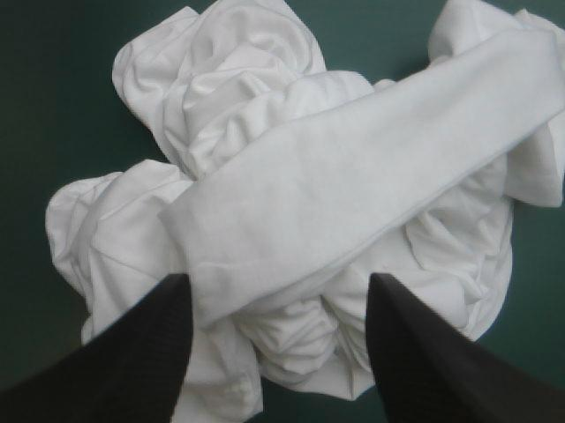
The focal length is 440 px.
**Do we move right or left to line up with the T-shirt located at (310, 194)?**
right

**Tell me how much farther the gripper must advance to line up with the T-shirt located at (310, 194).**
66 mm

